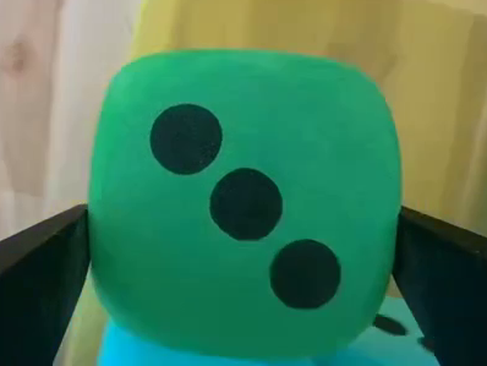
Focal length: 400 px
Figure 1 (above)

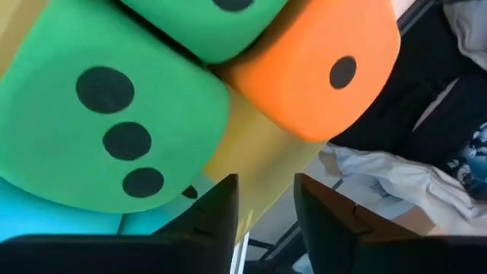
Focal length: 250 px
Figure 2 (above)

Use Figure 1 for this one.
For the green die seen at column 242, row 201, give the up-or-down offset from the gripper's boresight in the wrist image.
0.012 metres up
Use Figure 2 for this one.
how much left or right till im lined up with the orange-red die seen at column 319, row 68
0.024 metres right
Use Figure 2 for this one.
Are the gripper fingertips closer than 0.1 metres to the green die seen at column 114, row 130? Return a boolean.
true
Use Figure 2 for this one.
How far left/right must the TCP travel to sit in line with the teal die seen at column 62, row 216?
0.088 metres left
